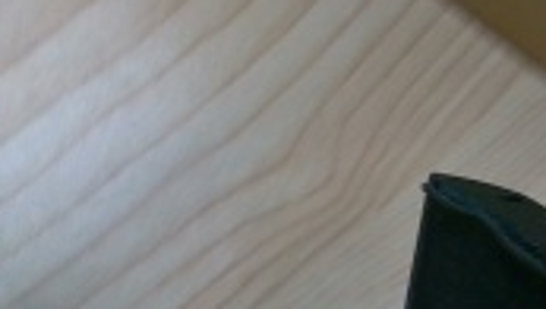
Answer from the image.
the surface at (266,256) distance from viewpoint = 0.125 m
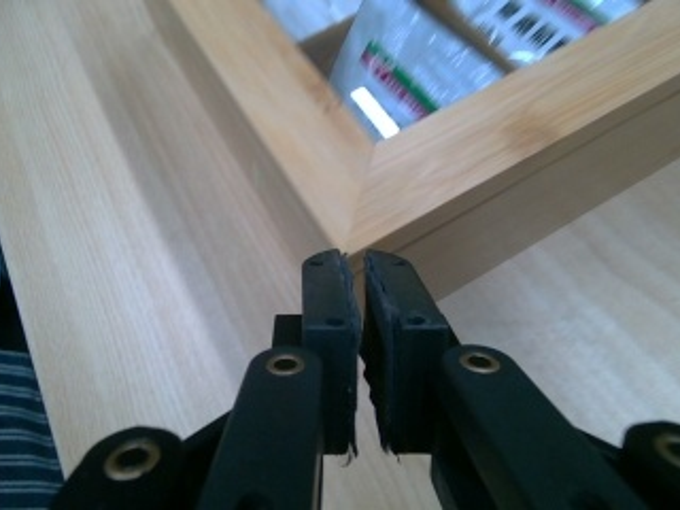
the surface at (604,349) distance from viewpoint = 0.180 m
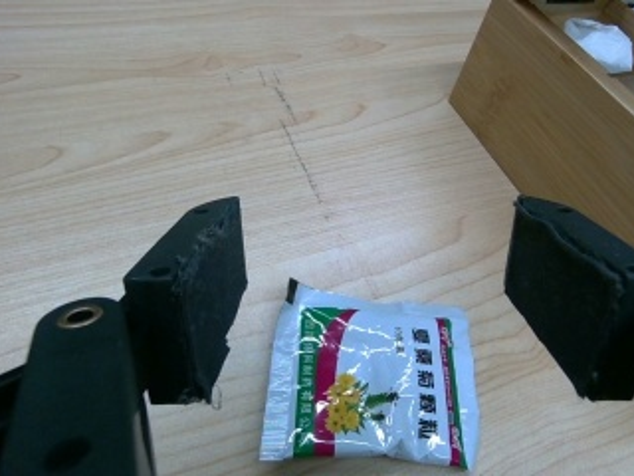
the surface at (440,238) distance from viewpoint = 0.214 m
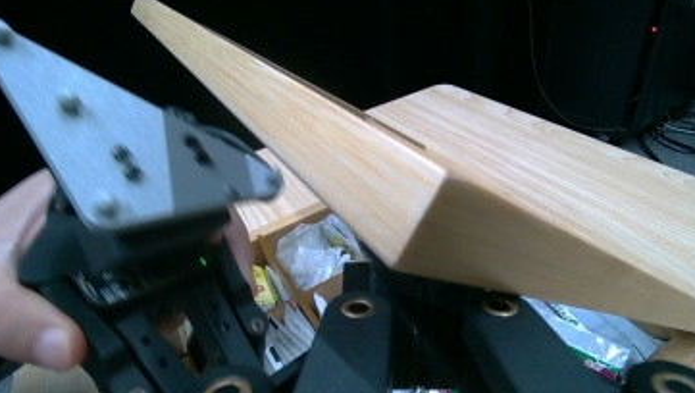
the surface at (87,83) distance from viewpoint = 0.129 m
